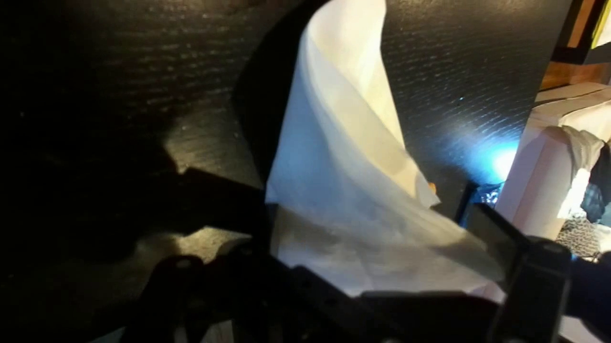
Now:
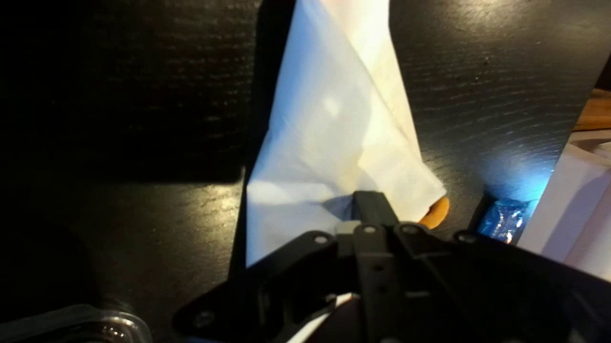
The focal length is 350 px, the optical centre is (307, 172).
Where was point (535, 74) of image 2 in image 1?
[502, 80]
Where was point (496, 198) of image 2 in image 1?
[477, 184]
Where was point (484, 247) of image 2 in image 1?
on the gripper
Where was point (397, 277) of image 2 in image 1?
on the gripper
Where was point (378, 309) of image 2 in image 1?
on the gripper
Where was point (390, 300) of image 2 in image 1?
on the gripper
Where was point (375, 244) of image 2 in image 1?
on the gripper
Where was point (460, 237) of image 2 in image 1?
on the gripper
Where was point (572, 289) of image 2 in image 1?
on the gripper
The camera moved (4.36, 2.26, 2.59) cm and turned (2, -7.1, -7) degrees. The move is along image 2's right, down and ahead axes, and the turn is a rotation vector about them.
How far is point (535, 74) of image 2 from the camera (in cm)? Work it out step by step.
In image 1: (502, 80)
Lens distortion: small
With the camera's turn undone = (502, 80) rotated by (-2, 7.1, 7) degrees = (572, 115)
Disparity in y = 115 - 74 = 41 px
Pixels from centre = 115 - 172 = -57 px
Depth = (focal length * move down - pixels from centre * move ahead) / disparity = (350 * 2.26 - (-57) * 2.59) / 41 = (791 - (-147.63)) / 41 = 938.63 / 41 = 22.9 cm
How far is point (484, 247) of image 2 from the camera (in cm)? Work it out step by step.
In image 1: it moves with the camera, so can't triangulate
Depth ~ 11.5 cm
